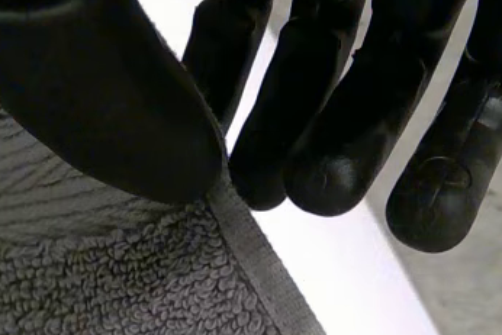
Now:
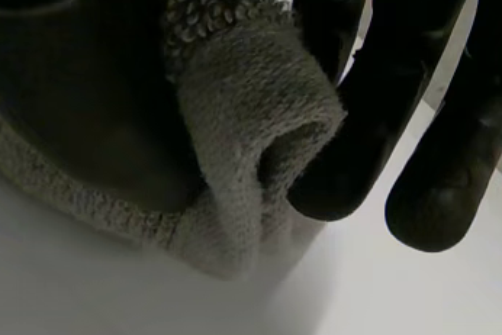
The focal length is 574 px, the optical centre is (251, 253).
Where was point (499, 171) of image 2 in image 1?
[432, 320]
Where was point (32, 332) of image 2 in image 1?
out of view
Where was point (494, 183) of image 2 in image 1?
out of view
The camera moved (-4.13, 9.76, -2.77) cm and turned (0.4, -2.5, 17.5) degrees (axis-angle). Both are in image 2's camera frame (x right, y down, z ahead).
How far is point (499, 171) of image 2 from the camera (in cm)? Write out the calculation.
Match in image 1: (432, 320)
Lens distortion: small
Corrected for the turn = (432, 320) rotated by (-0.4, 2.5, -17.5) degrees = (472, 263)
Parallax in y = 263 - 171 = 92 px
Pixels from centre = 263 - 253 = 10 px
Depth = (focal length * move down - pixels from centre * move ahead) / parallax = (574 * 9.76 - 10 * (-2.77)) / 92 = (5602.24 - (-27.7)) / 92 = 5629.94 / 92 = 61.2 cm
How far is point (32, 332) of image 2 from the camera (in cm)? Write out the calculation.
Match in image 1: out of view, so can't triangulate
Estimated depth ≈ 13.2 cm
